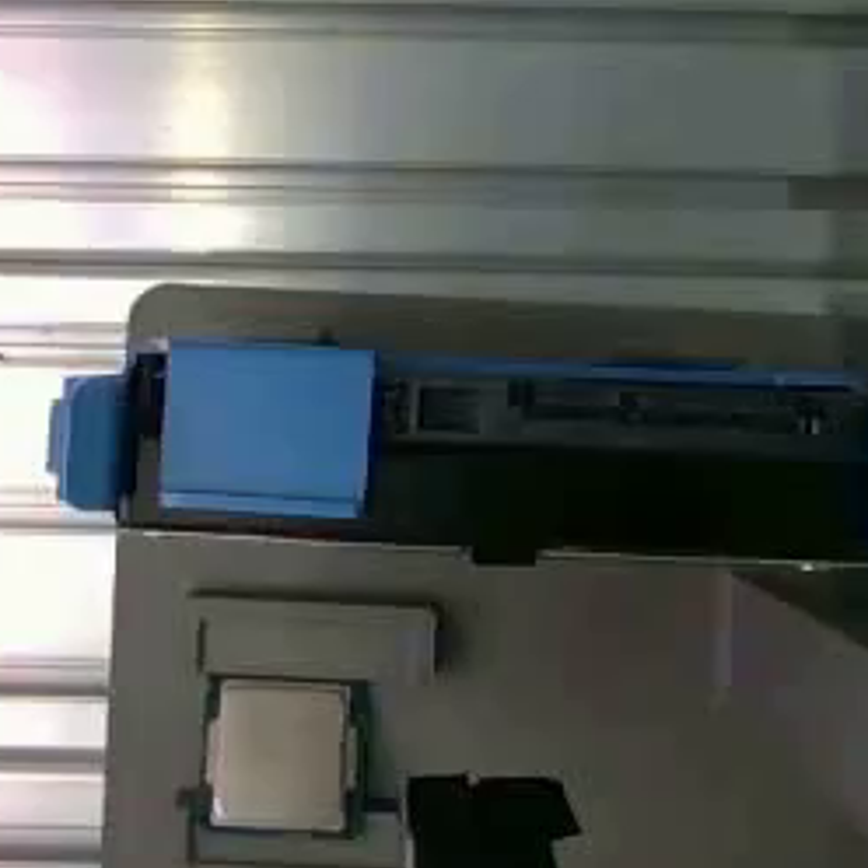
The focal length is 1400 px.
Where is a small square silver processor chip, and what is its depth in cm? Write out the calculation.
Pixel: (281, 740)
Edge pixels: (280, 680), (280, 831)
Size in pixels = 831 - 680 = 151 px
Physical size ~ 3.3 cm
Depth = focal length * physical size / size in pixels = 1400 * 3.3 / 151 = 30.6 cm
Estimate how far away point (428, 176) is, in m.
0.34
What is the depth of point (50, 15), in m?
0.34
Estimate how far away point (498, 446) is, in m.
0.18
